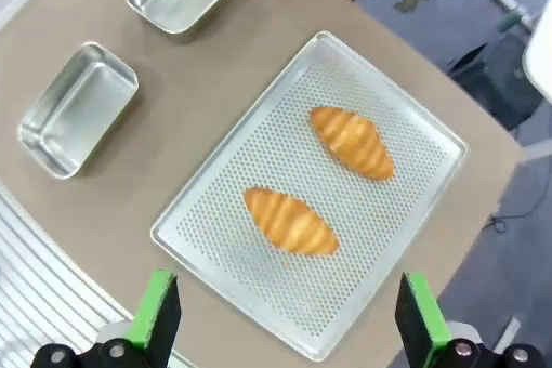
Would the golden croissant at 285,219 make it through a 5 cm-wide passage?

Nope.

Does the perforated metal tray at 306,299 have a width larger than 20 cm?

Yep.

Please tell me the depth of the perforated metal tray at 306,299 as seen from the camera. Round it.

54 cm.

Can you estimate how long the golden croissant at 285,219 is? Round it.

12 cm.

